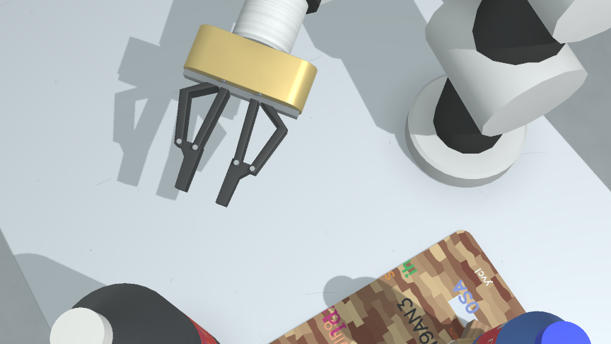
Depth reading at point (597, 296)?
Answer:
The distance from the camera to point (597, 296) is 66.6 cm.
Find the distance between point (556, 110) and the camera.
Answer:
Point (556, 110) lies at roughly 168.1 cm from the camera.
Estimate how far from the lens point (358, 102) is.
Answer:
The camera is separated from point (358, 102) by 74.9 cm.
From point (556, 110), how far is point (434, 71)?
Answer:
As the crow flies, point (556, 110) to point (434, 71) is 104.7 cm.
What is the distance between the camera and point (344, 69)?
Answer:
In this image, the depth of point (344, 69) is roughly 76.5 cm.
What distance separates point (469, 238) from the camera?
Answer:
The depth of point (469, 238) is 68.7 cm.
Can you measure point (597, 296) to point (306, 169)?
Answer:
A string stretched from point (597, 296) to point (306, 169) would measure 33.3 cm.
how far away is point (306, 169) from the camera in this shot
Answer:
From the viewpoint of this photo, point (306, 169) is 72.1 cm away.
